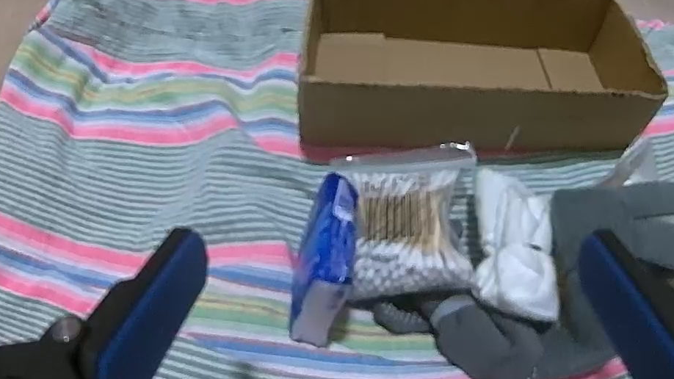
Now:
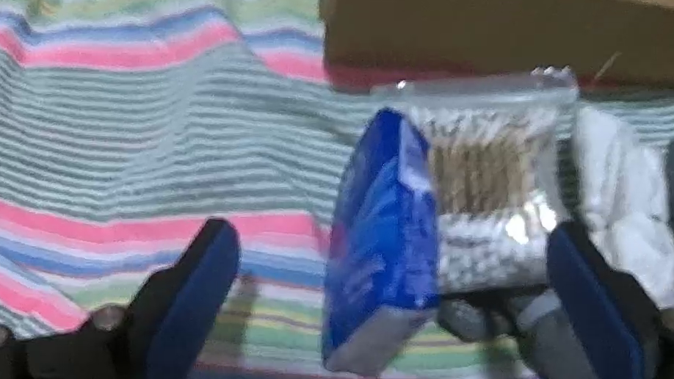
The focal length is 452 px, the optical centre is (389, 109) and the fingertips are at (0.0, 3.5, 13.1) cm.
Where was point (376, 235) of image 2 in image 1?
[316, 248]
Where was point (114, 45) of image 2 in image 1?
[146, 126]
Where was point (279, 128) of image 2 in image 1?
[267, 188]
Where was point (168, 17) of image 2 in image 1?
[186, 107]
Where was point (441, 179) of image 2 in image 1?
[370, 219]
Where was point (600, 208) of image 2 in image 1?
[493, 242]
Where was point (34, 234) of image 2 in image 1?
[86, 260]
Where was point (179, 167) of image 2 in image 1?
[197, 213]
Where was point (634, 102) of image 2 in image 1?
[540, 164]
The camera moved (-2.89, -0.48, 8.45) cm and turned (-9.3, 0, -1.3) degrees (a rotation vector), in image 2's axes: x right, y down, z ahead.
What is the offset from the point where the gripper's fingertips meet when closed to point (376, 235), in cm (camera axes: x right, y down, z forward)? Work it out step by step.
Match in image 1: (316, 248)
Lens distortion: too large to triangulate
Estimated depth ≈ 11.2 cm
Right of the camera = (x - centre x) · depth / focal length = (376 - 389) · 11.2 / 452 = -0.3 cm
Down from the camera = (y - centre y) · depth / focal length = (235 - 109) · 11.2 / 452 = 3.1 cm
From the fingertips = (right, down, depth) - fingertips = (-0.3, 3.1, 11.2) - (0.0, 3.5, 13.1) = (-0.3, -0.4, -1.9) cm
Between the fingers? yes
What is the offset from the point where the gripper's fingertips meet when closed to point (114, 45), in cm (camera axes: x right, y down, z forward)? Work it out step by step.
Match in image 1: (146, 126)
Lens distortion: too large to triangulate
Estimated depth ≈ 21.3 cm
Right of the camera ≈ -15.1 cm
Down from the camera ≈ -3.5 cm
From the fingertips = (right, down, depth) - fingertips = (-15.1, -3.5, 21.3) - (0.0, 3.5, 13.1) = (-15.1, -7.0, 8.2) cm
Between the fingers? no
